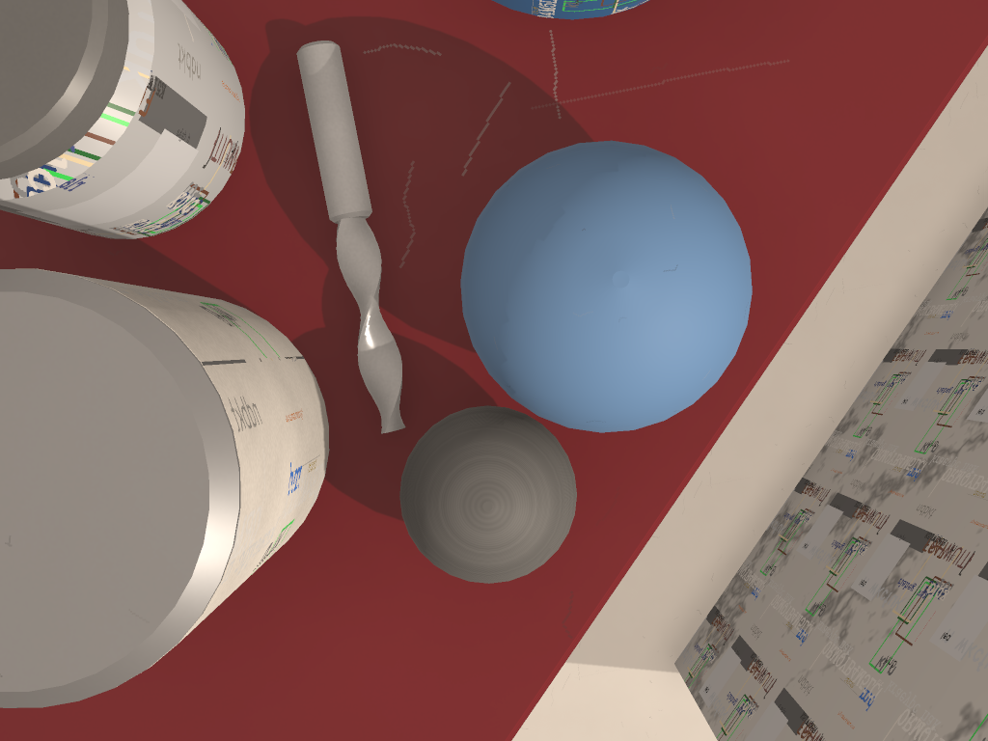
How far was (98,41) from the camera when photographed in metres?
0.192

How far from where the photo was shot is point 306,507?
0.895ft

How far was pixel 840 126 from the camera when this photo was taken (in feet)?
0.959

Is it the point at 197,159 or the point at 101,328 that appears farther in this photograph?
the point at 197,159

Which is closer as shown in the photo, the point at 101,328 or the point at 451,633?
the point at 101,328

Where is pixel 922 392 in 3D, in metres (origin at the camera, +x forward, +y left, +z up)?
(1.054, -0.403, -0.020)

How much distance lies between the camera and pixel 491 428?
25.9cm

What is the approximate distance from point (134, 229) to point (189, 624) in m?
0.119

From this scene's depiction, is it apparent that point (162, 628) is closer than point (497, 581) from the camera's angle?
Yes

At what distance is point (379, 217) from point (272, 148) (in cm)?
3.3

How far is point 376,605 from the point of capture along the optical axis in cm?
29.5

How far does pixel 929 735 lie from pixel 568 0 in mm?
583

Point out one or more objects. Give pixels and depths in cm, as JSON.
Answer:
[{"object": "can", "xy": [137, 473], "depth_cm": 18.4}]

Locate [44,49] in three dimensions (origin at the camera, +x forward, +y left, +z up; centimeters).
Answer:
(19.0, 7.6, 5.4)

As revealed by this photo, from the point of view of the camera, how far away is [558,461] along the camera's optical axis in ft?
0.860

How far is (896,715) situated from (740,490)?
1.607 ft

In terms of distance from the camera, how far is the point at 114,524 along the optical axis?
7.25 inches

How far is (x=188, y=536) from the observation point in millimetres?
184
